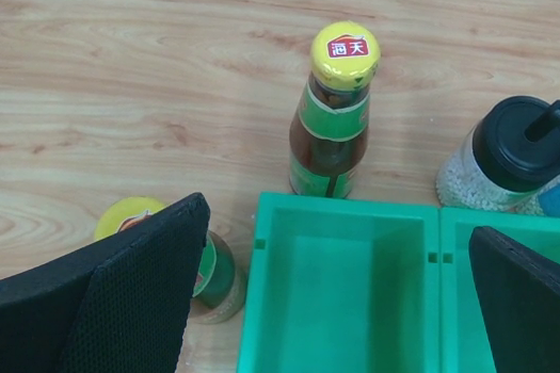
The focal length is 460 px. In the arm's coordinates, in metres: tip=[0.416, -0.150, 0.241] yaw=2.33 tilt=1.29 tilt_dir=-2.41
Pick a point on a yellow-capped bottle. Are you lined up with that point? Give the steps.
Yellow-capped bottle: pixel (329, 127)
Spot straight below the gripper: (310, 314)
Error right in the image ≈ 0.001 m
Error up in the image ≈ 0.083 m
Image right, in the arm's axes = (cos(yaw), sin(yaw)) = (cos(2.33), sin(2.33)) = (-0.688, 0.725)
Image up, in the arm's axes = (-sin(yaw), cos(yaw)) = (-0.725, -0.688)
Move = error right × image right + error up × image up = 0.001 × (-0.688, 0.725) + 0.083 × (-0.725, -0.688) = (-0.061, -0.056) m
Goal = tip + move = (0.416, -0.150) + (-0.061, -0.056) = (0.355, -0.206) m
Length of the move = √((-0.061)² + (-0.056)²) = 0.083 m
Lined up (within 0.02 m)? 0.083 ≥ 0.02, so no
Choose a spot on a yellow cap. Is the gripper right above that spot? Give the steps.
Yellow cap: pixel (345, 44)
Spot straight below the gripper: (310, 314)
Error right in the image ≈ 0.004 m
Error up in the image ≈ 0.101 m
Image right, in the arm's axes = (cos(yaw), sin(yaw)) = (cos(2.33), sin(2.33)) = (-0.688, 0.725)
Image up, in the arm's axes = (-sin(yaw), cos(yaw)) = (-0.725, -0.688)
Move = error right × image right + error up × image up = 0.004 × (-0.688, 0.725) + 0.101 × (-0.725, -0.688) = (-0.076, -0.067) m
Goal = tip + move = (0.416, -0.150) + (-0.076, -0.067) = (0.340, -0.217) m
Length of the move = √((-0.076)² + (-0.067)²) = 0.101 m
Lined up (within 0.02 m)? 0.101 ≥ 0.02, so no
